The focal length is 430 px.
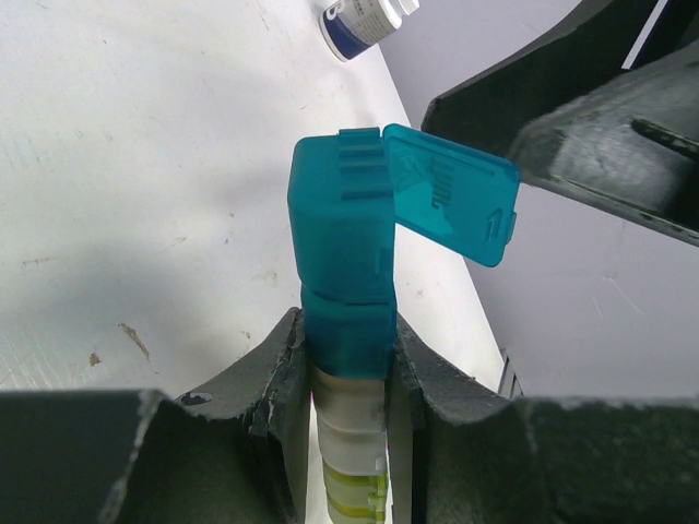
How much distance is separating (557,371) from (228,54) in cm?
59.3

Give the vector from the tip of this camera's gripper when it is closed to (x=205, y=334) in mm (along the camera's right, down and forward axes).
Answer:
(-62, 11, 34)

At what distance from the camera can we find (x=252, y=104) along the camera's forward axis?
0.884 feet

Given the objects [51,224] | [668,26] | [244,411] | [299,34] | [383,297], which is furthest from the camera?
[299,34]

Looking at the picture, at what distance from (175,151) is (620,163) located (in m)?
0.18

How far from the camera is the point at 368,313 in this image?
0.325 feet

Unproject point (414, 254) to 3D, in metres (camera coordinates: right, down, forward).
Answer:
(0.064, -0.011, 0.427)

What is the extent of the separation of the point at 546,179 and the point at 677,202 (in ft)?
0.16

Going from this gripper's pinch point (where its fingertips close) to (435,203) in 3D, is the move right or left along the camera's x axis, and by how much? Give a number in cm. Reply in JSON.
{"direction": "right", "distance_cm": 2.2}

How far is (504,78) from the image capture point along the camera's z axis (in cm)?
15.5

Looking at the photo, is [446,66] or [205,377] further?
[446,66]

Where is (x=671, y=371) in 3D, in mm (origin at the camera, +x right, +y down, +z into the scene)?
(422, 139, 557)

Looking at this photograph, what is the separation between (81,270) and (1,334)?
3.2cm

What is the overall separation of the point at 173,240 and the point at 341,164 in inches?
4.68

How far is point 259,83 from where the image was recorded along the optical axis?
28.4 cm

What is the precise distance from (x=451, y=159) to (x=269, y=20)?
286 mm

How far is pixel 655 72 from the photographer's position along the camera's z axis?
10.9 cm

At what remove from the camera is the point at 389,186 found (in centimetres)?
8.5

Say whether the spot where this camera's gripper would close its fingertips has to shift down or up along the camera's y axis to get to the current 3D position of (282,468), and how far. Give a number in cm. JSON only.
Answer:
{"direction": "down", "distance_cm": 1.8}

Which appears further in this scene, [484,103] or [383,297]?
[484,103]

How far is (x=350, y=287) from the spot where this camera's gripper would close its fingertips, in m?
0.06

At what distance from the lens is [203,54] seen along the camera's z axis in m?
0.24

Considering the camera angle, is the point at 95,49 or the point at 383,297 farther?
the point at 95,49

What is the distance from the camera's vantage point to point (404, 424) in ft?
0.25

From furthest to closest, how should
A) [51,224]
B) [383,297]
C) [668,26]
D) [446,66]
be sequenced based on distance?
[446,66]
[668,26]
[51,224]
[383,297]

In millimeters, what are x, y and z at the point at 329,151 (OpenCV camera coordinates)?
(-5, -27, 99)

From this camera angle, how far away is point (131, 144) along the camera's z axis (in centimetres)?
18.2
